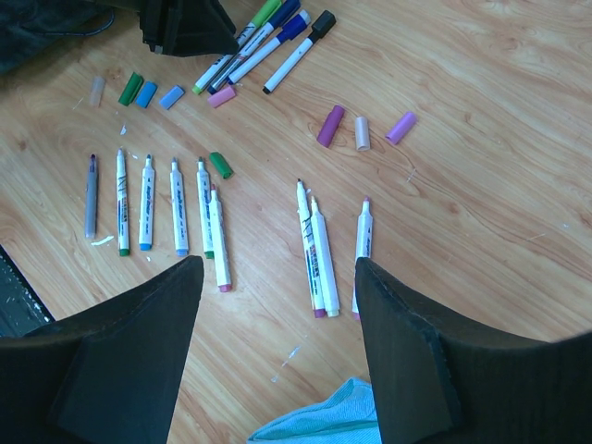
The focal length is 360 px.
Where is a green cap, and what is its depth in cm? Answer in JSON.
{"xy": [216, 159], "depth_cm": 38.2}
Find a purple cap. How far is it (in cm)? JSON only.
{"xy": [327, 131], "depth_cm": 34.9}
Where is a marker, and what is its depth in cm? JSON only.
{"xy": [326, 22], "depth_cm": 36.6}
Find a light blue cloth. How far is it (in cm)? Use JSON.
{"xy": [344, 420], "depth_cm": 28.4}
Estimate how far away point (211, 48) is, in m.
0.376
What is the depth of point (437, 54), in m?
0.338
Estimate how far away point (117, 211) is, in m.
0.410
